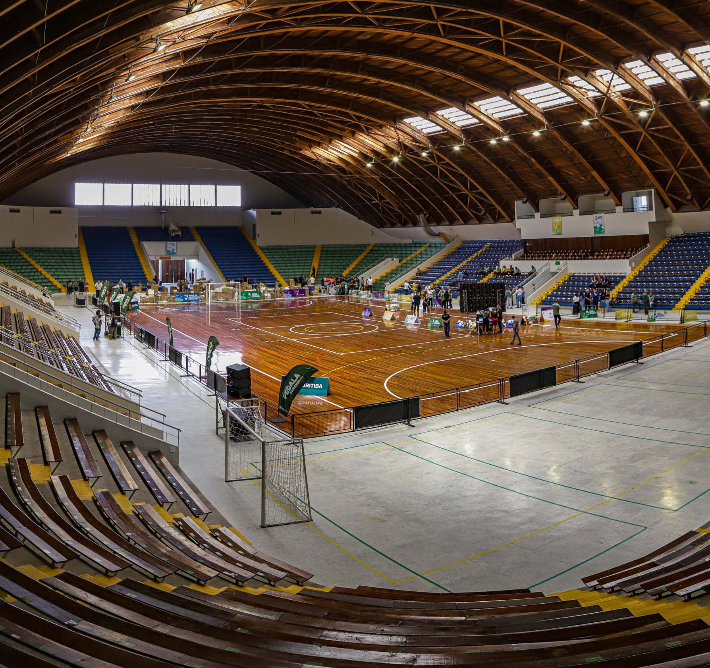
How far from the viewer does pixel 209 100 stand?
35.5 meters

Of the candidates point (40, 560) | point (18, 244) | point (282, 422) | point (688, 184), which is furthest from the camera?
point (18, 244)

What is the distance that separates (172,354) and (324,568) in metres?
17.4

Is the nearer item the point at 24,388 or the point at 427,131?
the point at 24,388

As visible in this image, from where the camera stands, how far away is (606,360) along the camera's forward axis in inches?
979

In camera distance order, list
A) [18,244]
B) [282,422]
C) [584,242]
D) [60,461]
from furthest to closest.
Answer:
[18,244], [584,242], [282,422], [60,461]

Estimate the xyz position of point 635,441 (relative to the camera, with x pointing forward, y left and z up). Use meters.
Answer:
(15.17, -6.96, -2.67)

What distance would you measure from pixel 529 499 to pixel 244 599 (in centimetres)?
695

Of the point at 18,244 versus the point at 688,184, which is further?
the point at 18,244

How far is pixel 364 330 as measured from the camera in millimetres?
36605

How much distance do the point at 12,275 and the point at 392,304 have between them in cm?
2931

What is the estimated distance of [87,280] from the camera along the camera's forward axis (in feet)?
189

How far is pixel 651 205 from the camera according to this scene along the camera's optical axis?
44.1 metres

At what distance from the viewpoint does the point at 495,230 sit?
2298 inches

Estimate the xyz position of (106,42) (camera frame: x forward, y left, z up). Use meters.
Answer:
(16.37, 6.93, 8.13)

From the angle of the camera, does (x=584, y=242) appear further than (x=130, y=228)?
No

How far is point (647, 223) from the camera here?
45.0 m

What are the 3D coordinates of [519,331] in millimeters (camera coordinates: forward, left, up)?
(34410, -9320, 129)

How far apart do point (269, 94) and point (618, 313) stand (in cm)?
2687

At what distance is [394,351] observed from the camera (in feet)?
94.6

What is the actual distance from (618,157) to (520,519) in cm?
3782

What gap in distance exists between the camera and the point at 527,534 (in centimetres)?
1047

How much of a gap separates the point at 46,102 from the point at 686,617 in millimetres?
22567
